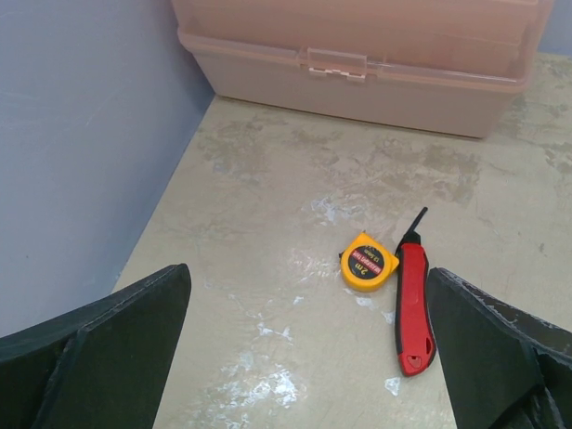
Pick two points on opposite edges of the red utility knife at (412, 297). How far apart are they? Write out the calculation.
True size ≈ 16.2 cm
Edge pixels: (409, 228), (417, 373)
Size in pixels = √((417 − 409)² + (373 − 228)²) = 145 px
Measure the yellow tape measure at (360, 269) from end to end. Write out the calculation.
True size ≈ 5.9 cm
Edge pixels: (347, 284), (383, 246)
Size in pixels = √((383 − 347)² + (284 − 246)²) = 52 px
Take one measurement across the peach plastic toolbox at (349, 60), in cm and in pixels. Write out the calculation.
True size ≈ 40.4 cm
Edge pixels: (197, 60), (532, 60)
Size in pixels = 532 − 197 = 335 px
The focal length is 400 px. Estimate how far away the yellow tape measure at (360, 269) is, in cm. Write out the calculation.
Distance = focal length × true size / size in pixels = 400 × 5.9 / 52 = 45.4 cm
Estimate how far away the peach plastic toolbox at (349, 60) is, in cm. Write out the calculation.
Distance = focal length × true size / size in pixels = 400 × 40.4 / 335 = 48.2 cm
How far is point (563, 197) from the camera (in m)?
0.49
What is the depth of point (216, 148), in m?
0.56
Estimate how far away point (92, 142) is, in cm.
43.8
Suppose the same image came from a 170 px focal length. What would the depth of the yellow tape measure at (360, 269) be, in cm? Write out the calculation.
Distance = focal length × true size / size in pixels = 170 × 5.9 / 52 = 19.3 cm
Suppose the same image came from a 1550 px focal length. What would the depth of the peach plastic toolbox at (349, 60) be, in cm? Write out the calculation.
Distance = focal length × true size / size in pixels = 1550 × 40.4 / 335 = 186.9 cm
